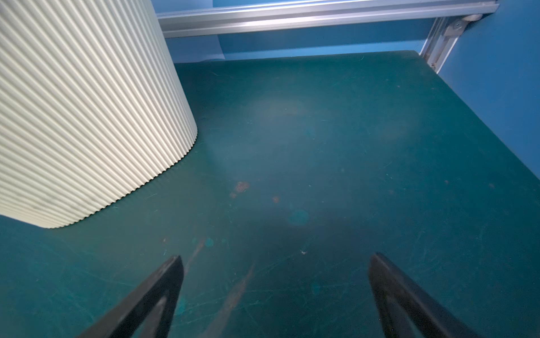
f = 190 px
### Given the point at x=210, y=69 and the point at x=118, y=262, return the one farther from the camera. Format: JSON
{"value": "point at x=210, y=69"}

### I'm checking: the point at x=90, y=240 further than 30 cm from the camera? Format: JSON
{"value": false}

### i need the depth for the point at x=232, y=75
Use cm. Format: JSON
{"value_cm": 35.2}

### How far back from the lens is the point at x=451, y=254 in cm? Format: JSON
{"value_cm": 15.9}

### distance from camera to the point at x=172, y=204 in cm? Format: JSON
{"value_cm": 20.5}

